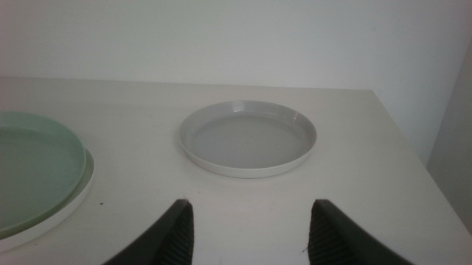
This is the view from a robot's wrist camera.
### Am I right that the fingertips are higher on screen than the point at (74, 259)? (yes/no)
Yes.

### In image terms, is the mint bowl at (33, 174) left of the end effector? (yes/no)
Yes

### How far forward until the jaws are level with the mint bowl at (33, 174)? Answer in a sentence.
To be level with the mint bowl at (33, 174), the gripper must still advance 25.3 centimeters.

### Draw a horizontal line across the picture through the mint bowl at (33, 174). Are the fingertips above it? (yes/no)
No.

